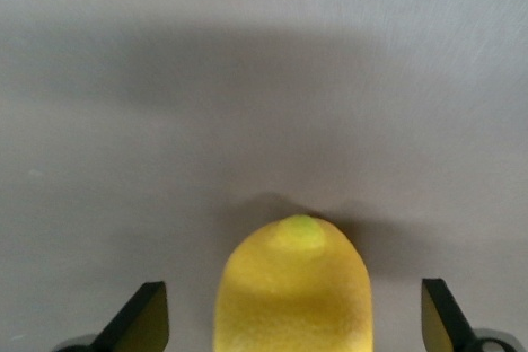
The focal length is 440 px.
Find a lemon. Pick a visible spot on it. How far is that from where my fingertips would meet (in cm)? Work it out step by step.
Where the fingertips would meet: pixel (294, 288), depth ~ 16.4 cm
Lemon: pixel (293, 314), depth ~ 13.6 cm
Forward = object depth - fingertip depth = 13.6 - 16.4 = -2.8 cm
Right of the fingertips ~ 0.2 cm
Down from the fingertips ~ -0.2 cm
Distance = sqrt(forward**2 + right**2 + down**2) = sqrt((-2.8)**2 + 0.2**2 + (-0.2)**2) = 2.8 cm
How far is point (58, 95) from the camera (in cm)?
18.2
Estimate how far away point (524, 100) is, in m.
0.178
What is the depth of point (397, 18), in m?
0.172
